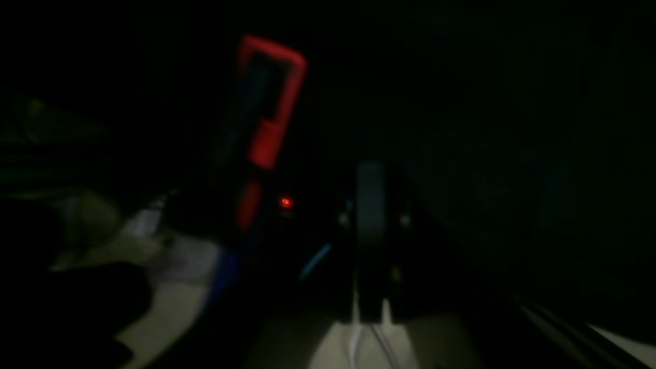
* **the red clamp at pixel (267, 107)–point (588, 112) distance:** 15.6 centimeters.
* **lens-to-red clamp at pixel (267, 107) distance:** 17.3 centimeters.
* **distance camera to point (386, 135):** 18.4 centimeters.
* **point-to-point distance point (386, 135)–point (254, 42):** 7.5 centimeters.
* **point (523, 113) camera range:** 17.8 centimeters.
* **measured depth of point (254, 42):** 18.1 centimeters.
